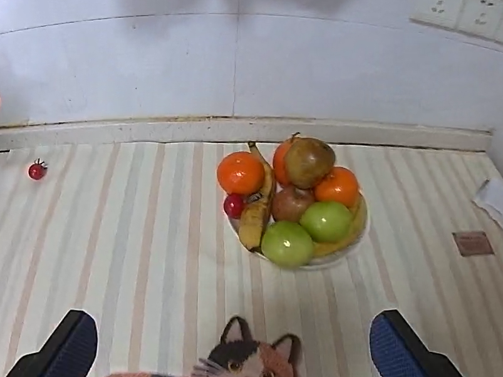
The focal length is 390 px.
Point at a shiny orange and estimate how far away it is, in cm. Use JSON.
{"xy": [240, 173], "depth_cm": 51.5}
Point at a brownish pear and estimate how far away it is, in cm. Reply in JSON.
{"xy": [310, 158], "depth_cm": 46.3}
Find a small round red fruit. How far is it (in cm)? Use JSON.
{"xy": [233, 203], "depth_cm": 51.4}
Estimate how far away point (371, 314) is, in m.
0.463
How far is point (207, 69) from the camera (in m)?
0.579
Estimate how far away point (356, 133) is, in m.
0.671
